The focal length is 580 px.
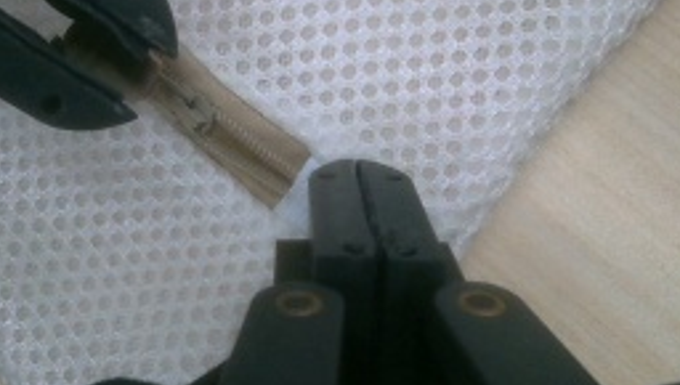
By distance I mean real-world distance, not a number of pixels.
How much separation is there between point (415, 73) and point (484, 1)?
0.019m

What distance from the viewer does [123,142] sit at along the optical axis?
0.365 feet

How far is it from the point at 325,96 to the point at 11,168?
0.064 metres

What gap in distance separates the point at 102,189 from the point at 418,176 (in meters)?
0.061

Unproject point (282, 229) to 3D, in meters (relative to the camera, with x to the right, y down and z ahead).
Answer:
(-0.010, 0.007, 0.104)

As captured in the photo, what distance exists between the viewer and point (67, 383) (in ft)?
0.347

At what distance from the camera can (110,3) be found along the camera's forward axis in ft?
0.268

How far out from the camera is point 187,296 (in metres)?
0.108

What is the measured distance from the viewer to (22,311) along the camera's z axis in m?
0.109

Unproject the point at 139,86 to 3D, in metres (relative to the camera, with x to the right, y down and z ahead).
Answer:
(-0.036, -0.019, 0.099)

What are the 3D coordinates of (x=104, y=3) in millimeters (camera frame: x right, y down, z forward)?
(-34, -28, 81)

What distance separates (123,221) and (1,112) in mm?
34

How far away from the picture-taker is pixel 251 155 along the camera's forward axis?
0.362 feet

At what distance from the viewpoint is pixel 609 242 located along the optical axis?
11.1cm

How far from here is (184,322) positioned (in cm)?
10.6

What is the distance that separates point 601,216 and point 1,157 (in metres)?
0.118

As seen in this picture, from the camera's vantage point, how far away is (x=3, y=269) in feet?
0.360

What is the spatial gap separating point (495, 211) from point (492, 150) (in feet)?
0.042
